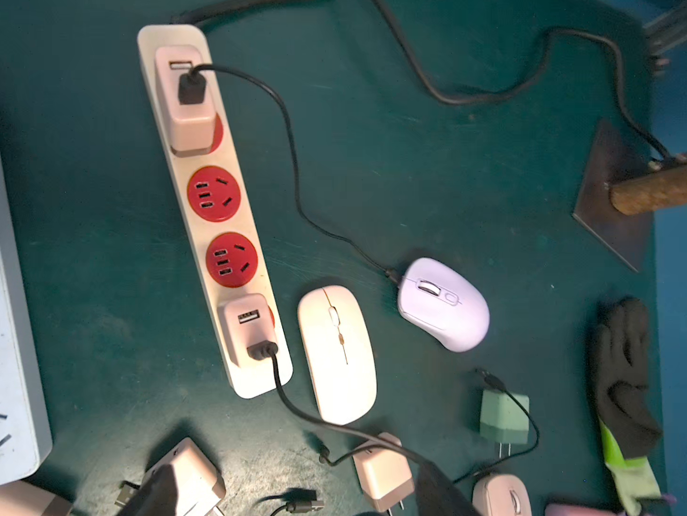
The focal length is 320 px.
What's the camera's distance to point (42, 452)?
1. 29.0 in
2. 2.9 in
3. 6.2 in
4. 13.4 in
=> 3
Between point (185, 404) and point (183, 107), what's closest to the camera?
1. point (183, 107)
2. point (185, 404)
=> 1
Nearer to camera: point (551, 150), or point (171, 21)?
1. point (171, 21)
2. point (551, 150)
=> 1
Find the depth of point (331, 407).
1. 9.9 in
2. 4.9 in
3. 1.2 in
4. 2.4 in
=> 1
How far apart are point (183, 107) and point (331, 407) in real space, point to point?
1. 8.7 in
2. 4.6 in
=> 1
